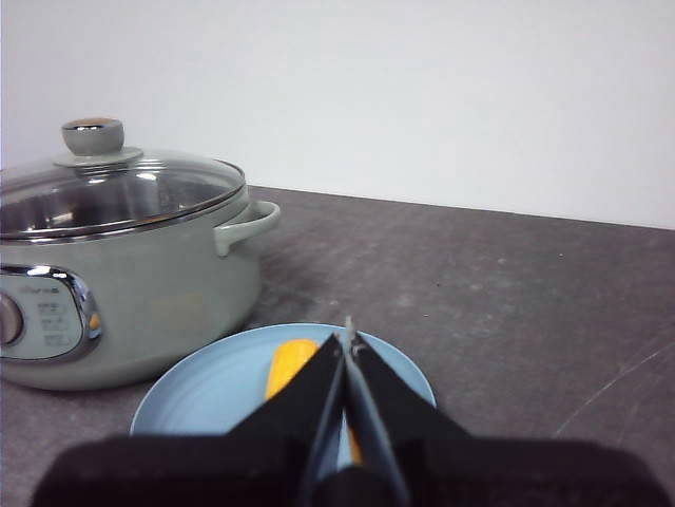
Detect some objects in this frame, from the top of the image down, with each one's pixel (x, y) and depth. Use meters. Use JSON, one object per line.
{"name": "gray electric cooking pot", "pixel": [120, 263], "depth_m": 0.327}
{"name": "light blue plate", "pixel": [213, 389], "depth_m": 0.366}

